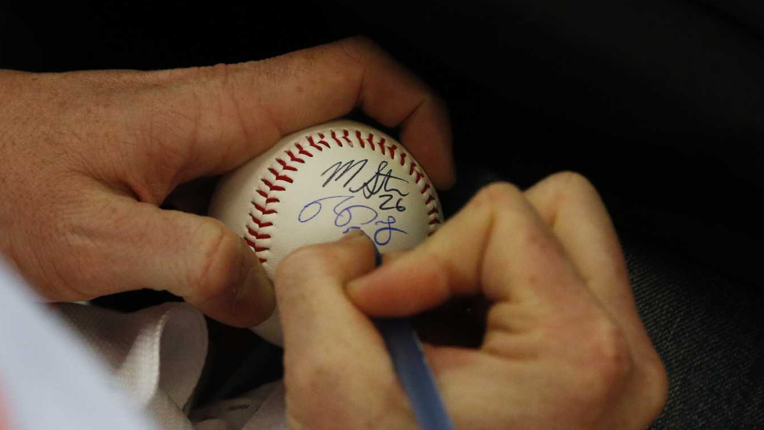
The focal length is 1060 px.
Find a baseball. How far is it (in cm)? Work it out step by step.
Position in the image: (325, 196)
Endpoints: (212, 215), (427, 178)
Span in pixels = sqrt((427 - 212)^2 + (215 - 178)^2) = 218 px
Actual span: about 8.0 cm
Distance from the camera = focal length * actual span / span in pixels = 1060 * 8.0 / 218 = 38.9 cm
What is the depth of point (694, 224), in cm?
40.8
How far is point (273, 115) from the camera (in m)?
0.395
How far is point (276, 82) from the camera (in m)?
0.398
